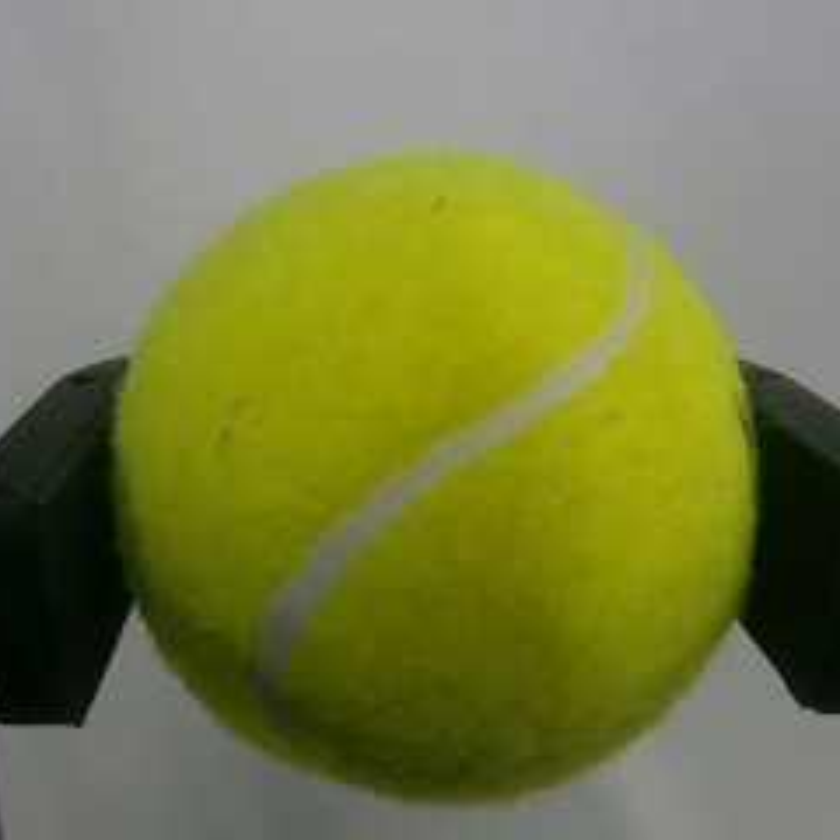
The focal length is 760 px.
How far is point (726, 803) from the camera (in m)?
0.17
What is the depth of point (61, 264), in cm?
20.5
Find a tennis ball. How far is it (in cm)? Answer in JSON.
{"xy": [435, 456], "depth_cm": 6.4}
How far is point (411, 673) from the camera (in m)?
0.07
